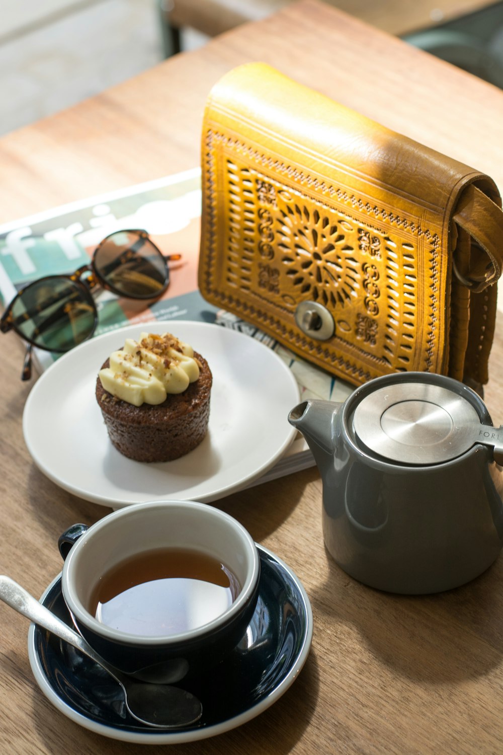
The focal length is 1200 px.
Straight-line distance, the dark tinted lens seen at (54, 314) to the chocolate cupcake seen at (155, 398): 153 millimeters.
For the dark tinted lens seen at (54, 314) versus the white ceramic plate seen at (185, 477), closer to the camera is the white ceramic plate.
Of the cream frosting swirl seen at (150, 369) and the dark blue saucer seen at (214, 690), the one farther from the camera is the cream frosting swirl.
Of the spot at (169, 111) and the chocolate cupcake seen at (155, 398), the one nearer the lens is the chocolate cupcake seen at (155, 398).
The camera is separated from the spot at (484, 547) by 619 millimeters.
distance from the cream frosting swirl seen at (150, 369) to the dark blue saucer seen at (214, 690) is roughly 195 millimeters
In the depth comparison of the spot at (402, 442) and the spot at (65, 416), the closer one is the spot at (402, 442).
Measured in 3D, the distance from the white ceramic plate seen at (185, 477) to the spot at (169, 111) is 439 millimeters.
